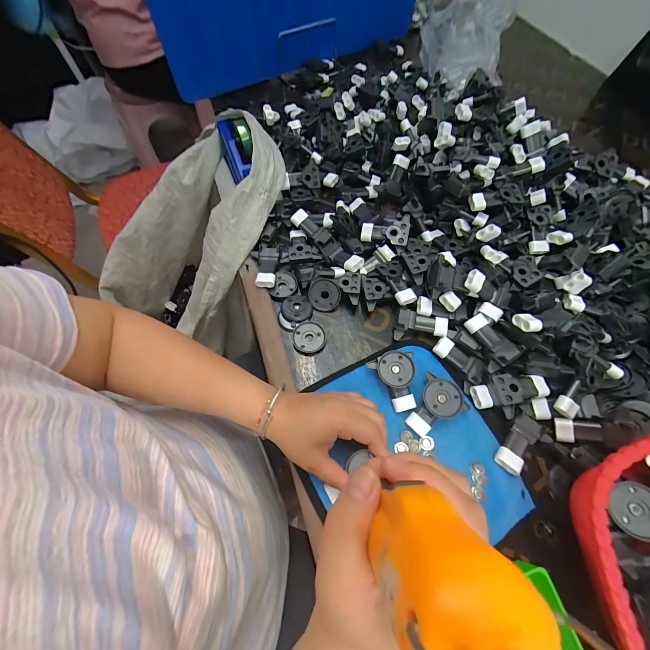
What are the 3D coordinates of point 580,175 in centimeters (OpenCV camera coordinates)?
(38.6, -22.5, 45.1)

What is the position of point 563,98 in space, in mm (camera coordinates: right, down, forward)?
(506, -480, 633)

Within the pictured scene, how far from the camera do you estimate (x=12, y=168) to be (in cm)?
66.6

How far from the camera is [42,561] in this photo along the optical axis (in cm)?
15.6

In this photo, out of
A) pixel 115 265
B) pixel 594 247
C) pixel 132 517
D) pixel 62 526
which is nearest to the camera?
pixel 62 526

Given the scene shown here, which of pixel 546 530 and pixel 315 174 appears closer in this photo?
pixel 546 530

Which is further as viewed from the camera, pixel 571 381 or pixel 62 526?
pixel 571 381

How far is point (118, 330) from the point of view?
29.7cm

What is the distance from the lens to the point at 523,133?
1.489 feet

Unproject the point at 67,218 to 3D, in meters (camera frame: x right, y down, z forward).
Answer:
(-0.655, -0.270, 0.760)

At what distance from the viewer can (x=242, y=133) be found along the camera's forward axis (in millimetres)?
452

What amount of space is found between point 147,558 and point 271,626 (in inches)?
8.06

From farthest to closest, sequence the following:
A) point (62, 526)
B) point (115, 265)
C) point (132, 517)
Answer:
point (115, 265) → point (132, 517) → point (62, 526)

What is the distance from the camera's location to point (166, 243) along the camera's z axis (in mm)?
611

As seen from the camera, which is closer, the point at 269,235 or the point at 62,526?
the point at 62,526

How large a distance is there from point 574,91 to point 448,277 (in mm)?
644

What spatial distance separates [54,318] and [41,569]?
0.171 m

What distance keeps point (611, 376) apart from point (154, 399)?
1.608 feet

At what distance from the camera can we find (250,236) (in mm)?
425

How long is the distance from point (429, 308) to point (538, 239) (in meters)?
0.196

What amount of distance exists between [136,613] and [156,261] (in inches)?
23.89

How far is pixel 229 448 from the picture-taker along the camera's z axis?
351mm

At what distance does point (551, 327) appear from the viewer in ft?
1.060
